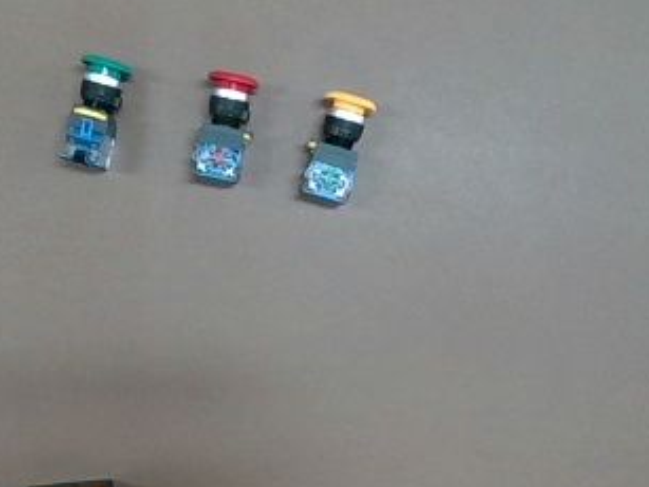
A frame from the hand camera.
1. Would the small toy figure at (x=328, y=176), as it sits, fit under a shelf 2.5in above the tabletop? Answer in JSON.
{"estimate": true}
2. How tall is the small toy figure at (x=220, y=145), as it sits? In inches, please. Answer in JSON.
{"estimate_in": 1.1}
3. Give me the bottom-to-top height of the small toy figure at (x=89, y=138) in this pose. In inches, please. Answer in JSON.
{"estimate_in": 1.4}
